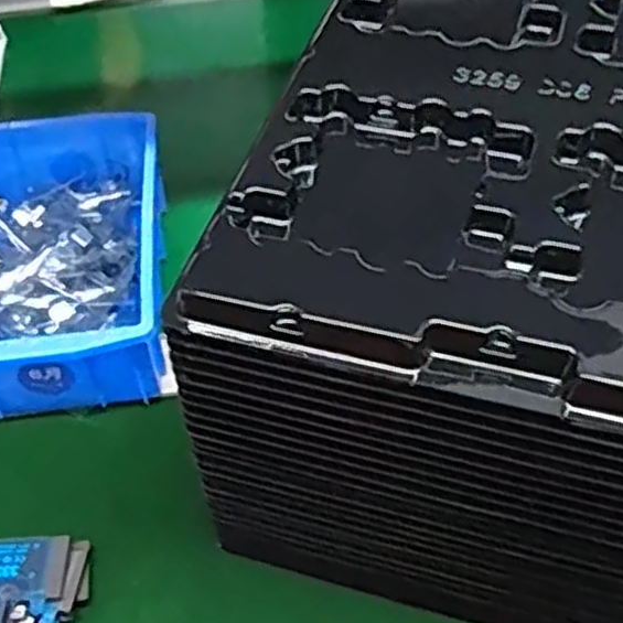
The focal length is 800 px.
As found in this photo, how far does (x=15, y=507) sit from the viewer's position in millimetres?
409

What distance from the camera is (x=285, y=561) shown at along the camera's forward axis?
0.373 m

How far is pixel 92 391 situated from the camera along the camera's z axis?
0.437 meters

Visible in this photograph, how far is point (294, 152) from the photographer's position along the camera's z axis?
314 millimetres

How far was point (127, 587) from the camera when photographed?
37.8cm

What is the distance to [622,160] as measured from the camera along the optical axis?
31.5 cm

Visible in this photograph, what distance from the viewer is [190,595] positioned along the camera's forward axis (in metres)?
0.378

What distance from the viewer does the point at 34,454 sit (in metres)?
0.428

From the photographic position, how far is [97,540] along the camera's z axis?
391mm

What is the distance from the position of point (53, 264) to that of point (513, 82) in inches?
11.11

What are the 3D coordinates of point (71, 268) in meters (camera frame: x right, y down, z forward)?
(-0.144, -0.024, 0.479)

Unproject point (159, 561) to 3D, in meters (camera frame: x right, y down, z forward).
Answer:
(-0.076, 0.125, 0.388)

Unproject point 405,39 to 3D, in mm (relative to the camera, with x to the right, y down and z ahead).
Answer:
(39, -115, 356)
